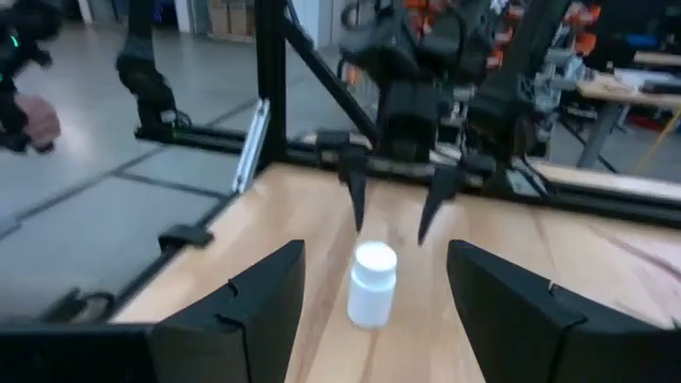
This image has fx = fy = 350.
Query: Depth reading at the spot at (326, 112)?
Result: Approx. 323.0 cm
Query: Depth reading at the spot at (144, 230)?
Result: Approx. 176.4 cm
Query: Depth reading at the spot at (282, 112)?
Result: Approx. 56.8 cm
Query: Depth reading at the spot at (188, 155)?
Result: Approx. 262.3 cm
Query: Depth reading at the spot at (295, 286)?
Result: Approx. 9.0 cm
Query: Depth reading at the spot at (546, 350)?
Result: Approx. 6.1 cm
